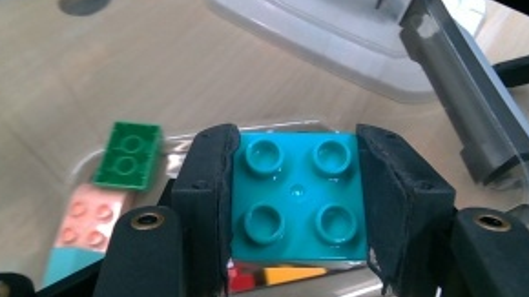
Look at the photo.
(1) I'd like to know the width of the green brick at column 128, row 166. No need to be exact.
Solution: 3 cm
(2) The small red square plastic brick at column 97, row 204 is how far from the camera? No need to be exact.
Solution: 24 cm
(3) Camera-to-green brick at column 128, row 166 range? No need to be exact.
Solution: 25 cm
